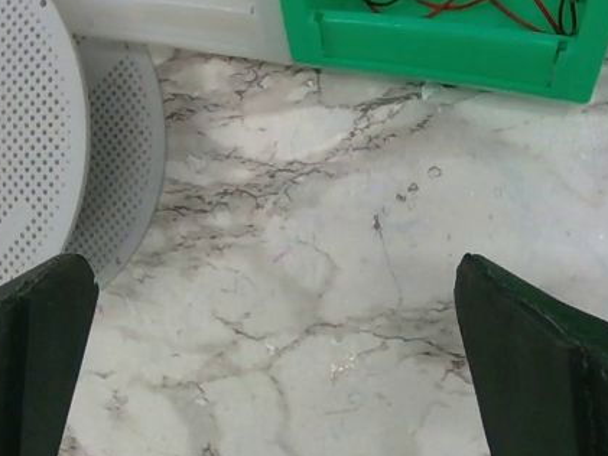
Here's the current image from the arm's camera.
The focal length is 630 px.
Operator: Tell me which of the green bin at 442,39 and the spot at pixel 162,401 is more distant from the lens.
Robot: I think the spot at pixel 162,401.
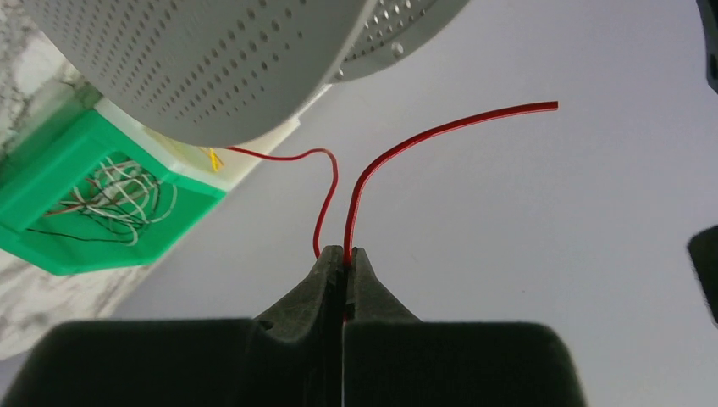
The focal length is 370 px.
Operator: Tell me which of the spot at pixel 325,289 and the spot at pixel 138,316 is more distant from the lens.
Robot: I think the spot at pixel 138,316.
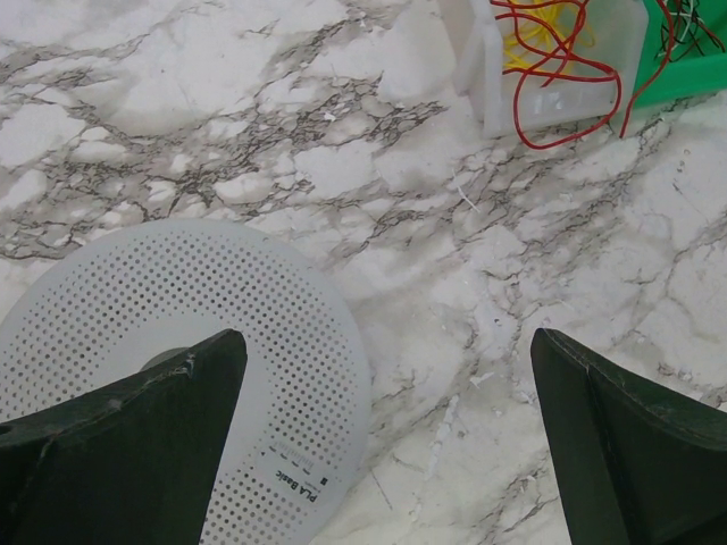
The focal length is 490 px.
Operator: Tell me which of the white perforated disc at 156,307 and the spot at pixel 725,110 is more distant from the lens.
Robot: I think the spot at pixel 725,110.
